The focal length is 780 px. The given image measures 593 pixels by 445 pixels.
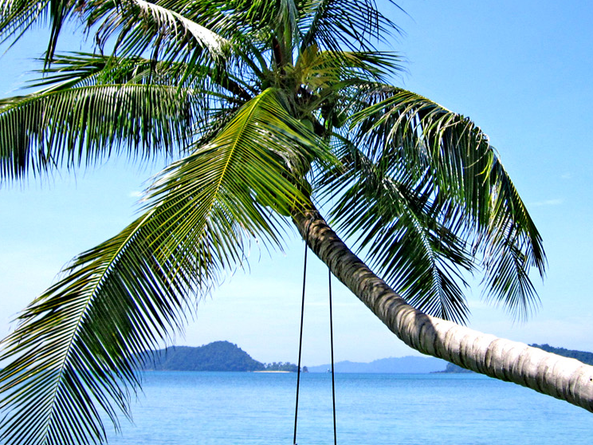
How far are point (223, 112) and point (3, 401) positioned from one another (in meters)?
3.31

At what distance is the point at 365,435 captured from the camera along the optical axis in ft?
82.1

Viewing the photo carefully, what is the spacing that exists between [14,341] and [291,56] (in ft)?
10.2

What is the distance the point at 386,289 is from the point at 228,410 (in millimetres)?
34921

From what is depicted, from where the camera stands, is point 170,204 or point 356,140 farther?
point 356,140

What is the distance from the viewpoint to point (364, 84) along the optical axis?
21.8 ft

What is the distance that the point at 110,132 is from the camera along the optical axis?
7.10 meters

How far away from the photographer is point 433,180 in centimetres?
679

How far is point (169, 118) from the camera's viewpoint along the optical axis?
23.2 ft

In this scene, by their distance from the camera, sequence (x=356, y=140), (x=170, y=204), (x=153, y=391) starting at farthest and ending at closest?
(x=153, y=391)
(x=356, y=140)
(x=170, y=204)

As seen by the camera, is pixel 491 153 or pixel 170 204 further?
pixel 491 153

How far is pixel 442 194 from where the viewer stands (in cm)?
689

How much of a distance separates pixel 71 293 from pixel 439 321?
2.36 m

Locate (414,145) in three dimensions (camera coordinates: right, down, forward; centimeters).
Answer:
(95, -62, 622)

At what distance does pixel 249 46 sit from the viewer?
22.7ft

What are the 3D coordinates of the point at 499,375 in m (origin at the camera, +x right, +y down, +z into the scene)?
(1.19, 0.89, 4.55)

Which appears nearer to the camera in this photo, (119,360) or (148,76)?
(119,360)

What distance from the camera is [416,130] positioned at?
6.16 metres

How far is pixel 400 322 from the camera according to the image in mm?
5345

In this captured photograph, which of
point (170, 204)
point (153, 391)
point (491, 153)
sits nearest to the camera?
point (170, 204)

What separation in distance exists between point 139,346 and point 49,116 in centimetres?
287

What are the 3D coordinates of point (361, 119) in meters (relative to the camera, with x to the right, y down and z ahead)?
(0.55, -0.87, 6.49)

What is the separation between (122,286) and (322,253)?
1866 millimetres
